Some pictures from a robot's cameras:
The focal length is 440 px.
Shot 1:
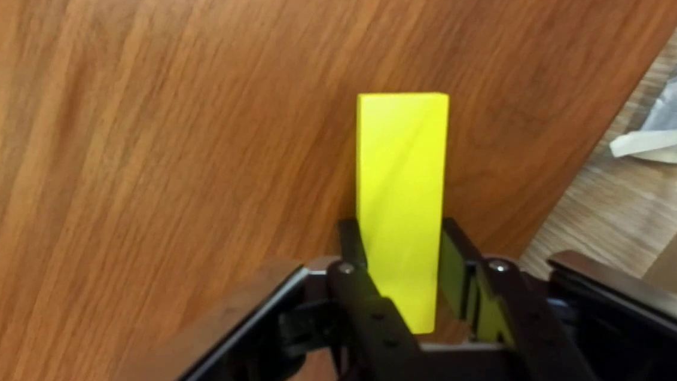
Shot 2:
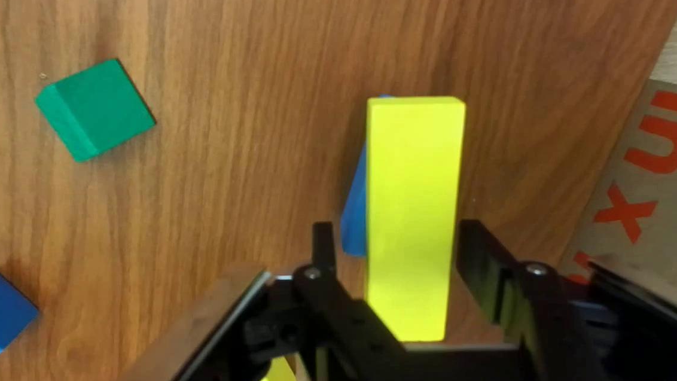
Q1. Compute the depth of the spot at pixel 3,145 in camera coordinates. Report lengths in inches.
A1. about 7.3 in

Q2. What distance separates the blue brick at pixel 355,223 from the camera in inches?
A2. about 7.2 in

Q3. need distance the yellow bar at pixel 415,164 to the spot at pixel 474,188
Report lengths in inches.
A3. about 2.2 in

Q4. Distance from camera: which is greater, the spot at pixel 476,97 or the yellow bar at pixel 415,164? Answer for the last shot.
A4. the spot at pixel 476,97

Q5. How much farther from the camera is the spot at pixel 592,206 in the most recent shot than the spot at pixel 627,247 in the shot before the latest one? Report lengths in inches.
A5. 2.2 in

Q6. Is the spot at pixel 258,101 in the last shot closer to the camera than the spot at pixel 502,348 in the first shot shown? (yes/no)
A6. no

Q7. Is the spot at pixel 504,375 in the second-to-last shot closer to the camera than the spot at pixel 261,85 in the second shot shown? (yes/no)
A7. yes

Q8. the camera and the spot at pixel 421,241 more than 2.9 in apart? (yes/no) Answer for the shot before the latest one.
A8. yes

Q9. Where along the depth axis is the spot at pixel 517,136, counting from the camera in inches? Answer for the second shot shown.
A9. about 7.4 in

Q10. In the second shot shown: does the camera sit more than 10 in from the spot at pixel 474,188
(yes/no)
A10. no

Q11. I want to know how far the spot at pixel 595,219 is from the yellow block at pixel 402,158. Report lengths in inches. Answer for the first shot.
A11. about 3.3 in

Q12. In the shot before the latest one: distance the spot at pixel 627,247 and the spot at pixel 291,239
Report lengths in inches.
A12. about 4.9 in

